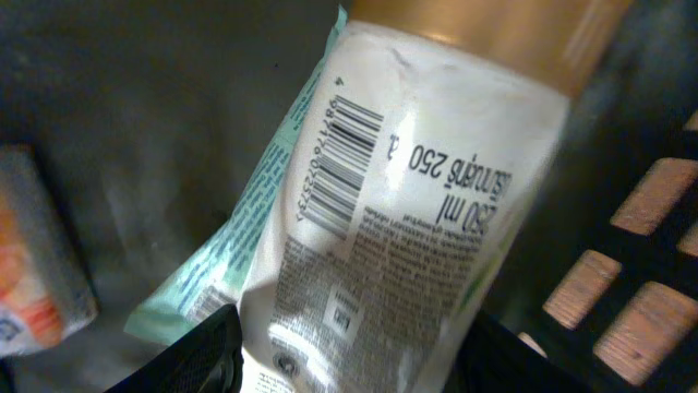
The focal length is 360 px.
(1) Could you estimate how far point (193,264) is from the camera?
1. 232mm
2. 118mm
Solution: 2.
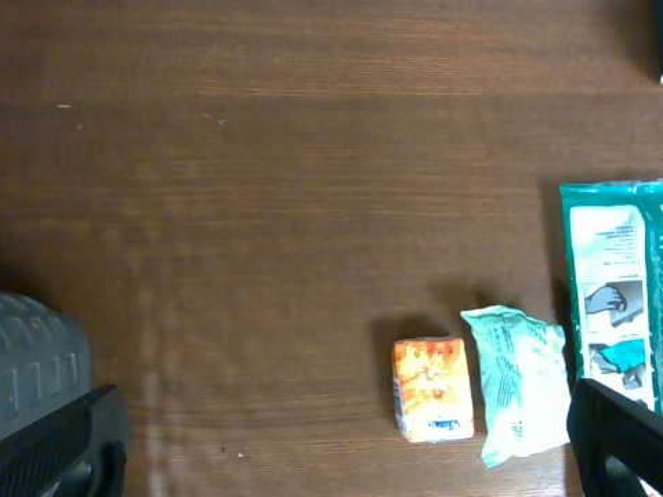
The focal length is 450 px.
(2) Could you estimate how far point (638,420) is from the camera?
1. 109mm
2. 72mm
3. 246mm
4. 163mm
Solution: 2.
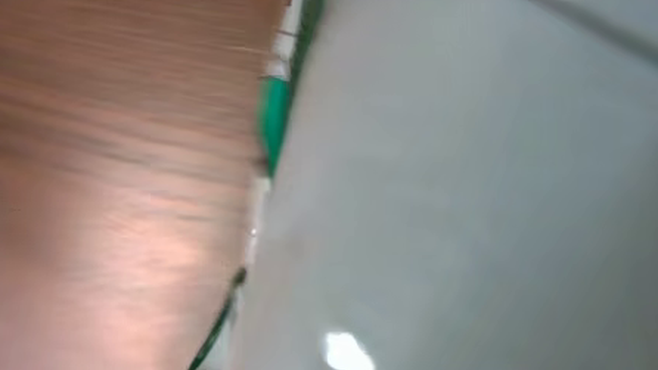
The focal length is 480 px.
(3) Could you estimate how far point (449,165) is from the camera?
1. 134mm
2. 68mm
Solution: 1.
